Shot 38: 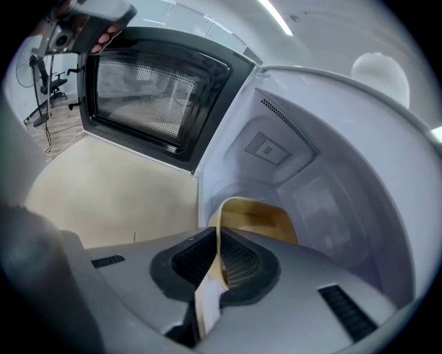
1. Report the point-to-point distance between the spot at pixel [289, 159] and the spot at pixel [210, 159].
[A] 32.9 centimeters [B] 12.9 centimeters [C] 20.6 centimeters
C
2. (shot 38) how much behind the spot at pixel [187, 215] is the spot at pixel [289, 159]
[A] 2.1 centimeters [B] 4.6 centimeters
B
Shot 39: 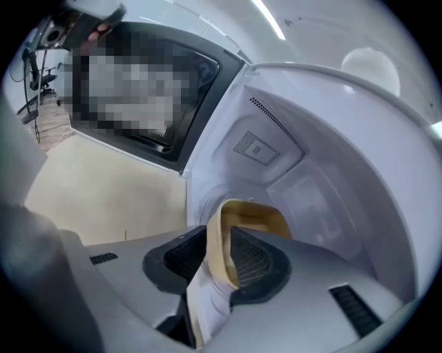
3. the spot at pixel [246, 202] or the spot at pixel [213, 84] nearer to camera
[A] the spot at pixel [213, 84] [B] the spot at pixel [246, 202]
A
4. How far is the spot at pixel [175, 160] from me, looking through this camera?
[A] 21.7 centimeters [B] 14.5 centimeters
A
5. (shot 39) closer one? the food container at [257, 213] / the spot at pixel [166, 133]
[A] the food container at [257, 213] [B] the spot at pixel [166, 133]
B
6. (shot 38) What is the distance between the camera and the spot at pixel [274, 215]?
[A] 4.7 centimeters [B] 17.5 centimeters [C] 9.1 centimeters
B
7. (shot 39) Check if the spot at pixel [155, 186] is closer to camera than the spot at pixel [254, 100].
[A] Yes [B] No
B
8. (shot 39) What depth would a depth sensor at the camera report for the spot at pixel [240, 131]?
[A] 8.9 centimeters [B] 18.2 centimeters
B
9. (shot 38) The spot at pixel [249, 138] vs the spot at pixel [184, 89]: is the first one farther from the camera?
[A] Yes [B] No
A
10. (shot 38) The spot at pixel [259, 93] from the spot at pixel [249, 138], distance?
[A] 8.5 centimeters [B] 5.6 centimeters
A
